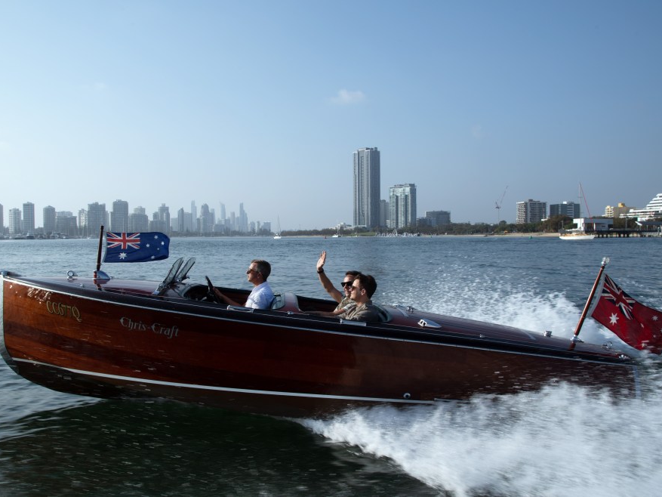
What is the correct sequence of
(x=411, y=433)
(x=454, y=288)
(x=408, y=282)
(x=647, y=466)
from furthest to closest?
(x=408, y=282), (x=454, y=288), (x=411, y=433), (x=647, y=466)

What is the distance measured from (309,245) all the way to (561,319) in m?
64.2

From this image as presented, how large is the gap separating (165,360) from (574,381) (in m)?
4.06

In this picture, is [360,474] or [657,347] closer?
[360,474]

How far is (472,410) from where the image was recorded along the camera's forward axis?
5.15m

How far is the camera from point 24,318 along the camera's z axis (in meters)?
5.50

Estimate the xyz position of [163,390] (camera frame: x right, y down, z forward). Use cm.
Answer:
(-174, 147, 543)

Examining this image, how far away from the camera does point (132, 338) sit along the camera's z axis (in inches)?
205

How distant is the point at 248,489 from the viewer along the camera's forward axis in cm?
438

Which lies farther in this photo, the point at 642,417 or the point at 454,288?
the point at 454,288

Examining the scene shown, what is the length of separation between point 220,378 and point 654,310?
15.1 feet

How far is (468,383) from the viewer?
16.7ft

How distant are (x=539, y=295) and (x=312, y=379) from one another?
1044cm

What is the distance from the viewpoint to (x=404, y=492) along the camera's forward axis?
14.2 feet

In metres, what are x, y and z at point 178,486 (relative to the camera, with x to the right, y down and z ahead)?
(-1.29, 2.01, 4.42)

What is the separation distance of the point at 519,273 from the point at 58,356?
1961cm

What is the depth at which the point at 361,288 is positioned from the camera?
18.0ft

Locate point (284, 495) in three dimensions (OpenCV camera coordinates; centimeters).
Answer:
(-38, 201, 427)

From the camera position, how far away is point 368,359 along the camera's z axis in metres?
5.05

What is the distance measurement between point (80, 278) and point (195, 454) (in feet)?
8.51

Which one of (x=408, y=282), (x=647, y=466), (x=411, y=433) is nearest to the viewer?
(x=647, y=466)

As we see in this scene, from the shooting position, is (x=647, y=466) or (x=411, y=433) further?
(x=411, y=433)

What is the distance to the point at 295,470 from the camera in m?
4.70
